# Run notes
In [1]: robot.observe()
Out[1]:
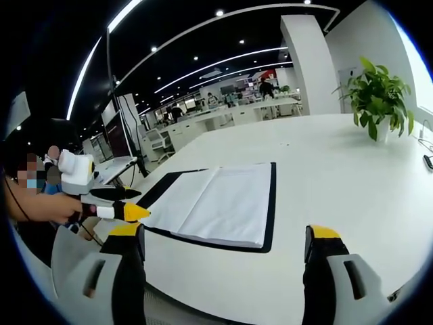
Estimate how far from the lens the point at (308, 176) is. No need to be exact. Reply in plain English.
The estimated depth of the point at (308, 176) from the camera is 13 in.
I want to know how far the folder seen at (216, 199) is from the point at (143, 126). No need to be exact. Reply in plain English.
Taking depth into account, the folder seen at (216, 199) and the point at (143, 126) are 161 in apart.
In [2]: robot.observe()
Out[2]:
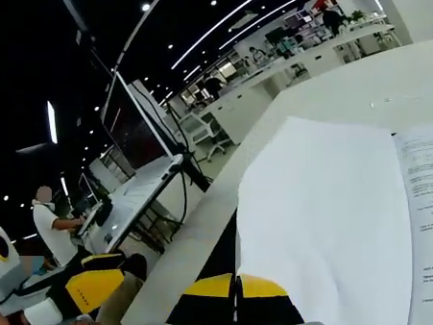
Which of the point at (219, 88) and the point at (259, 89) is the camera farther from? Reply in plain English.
Comparing the point at (259, 89) and the point at (219, 88), the more distant object is the point at (219, 88).
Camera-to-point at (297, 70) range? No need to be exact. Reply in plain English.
The photo places the point at (297, 70) at a depth of 198 in.
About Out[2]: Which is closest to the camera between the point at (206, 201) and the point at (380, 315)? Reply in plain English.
Between the point at (206, 201) and the point at (380, 315), the one more in the foreground is the point at (380, 315).
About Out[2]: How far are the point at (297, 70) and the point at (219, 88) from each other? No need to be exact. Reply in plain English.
The 3D distance between the point at (297, 70) and the point at (219, 88) comes to 92 in.
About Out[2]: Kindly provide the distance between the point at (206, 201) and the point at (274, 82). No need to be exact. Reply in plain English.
The actual distance between the point at (206, 201) and the point at (274, 82) is close to 122 in.
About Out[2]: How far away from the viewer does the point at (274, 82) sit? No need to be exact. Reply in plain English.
The point at (274, 82) is at a depth of 121 in.
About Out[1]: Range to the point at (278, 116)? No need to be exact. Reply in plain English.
From where the picture was taken, the point at (278, 116) is about 178 in away.
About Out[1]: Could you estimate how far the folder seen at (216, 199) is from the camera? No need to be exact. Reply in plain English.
The folder seen at (216, 199) lies at roughly 14 in from the camera.
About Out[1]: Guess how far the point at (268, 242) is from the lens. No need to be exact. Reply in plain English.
Judging by eye, the point at (268, 242) is 9 in from the camera.
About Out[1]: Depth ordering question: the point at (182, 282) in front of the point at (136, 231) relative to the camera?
No
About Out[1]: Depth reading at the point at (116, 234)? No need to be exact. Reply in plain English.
The point at (116, 234) appears at a camera distance of 3 in.
